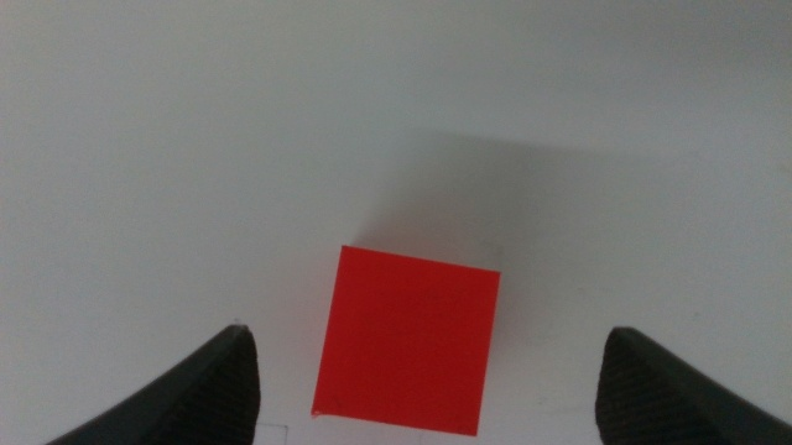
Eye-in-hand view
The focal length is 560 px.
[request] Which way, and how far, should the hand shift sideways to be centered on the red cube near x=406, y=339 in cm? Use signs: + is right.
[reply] -0.4
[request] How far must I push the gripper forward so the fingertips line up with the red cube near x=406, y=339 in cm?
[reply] 4.7
